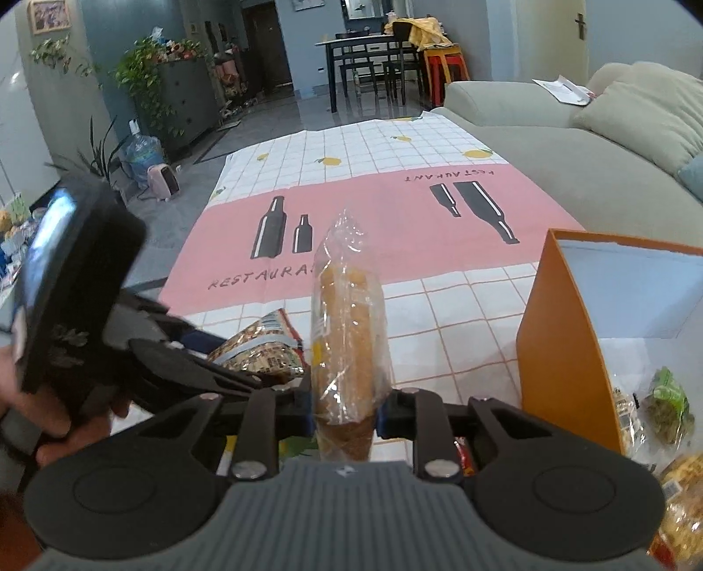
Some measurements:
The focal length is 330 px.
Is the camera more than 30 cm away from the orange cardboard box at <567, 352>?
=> No.
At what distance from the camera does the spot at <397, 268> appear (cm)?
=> 35.8 cm.
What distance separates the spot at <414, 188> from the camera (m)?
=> 0.493 m.
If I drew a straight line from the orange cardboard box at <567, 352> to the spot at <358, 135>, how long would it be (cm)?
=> 74.1 cm.
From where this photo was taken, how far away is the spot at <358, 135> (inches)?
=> 29.4 in.
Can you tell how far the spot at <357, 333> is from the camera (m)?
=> 0.118 m.
